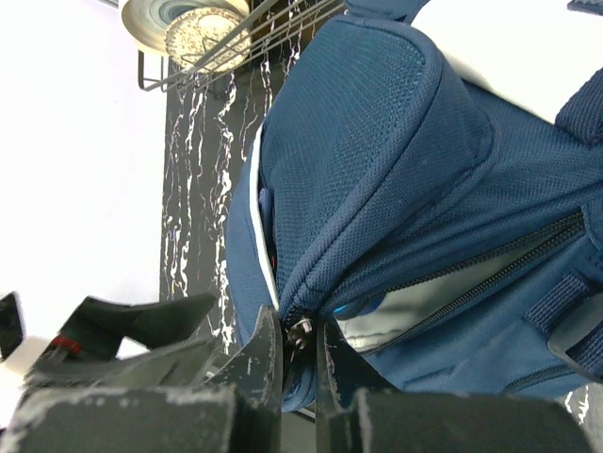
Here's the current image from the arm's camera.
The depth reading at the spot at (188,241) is 28 inches.
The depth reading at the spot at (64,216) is 27 inches.
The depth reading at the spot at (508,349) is 7 inches.
